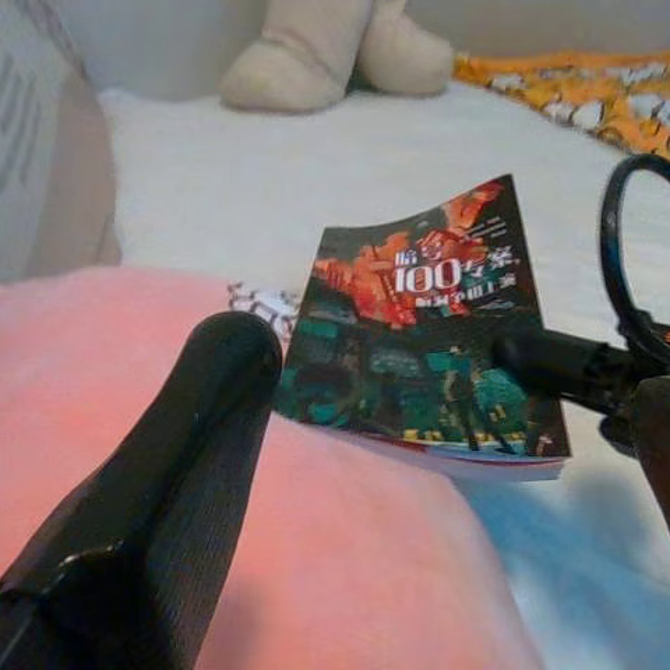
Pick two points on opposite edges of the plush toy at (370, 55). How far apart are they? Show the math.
Real size ~ 41.6 cm
Endpoints: (239, 55), (452, 55)
Size in pixels = 452 - 239 = 213 px
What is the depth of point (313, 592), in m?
0.168
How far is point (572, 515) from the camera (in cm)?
34.9
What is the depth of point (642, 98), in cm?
117.8
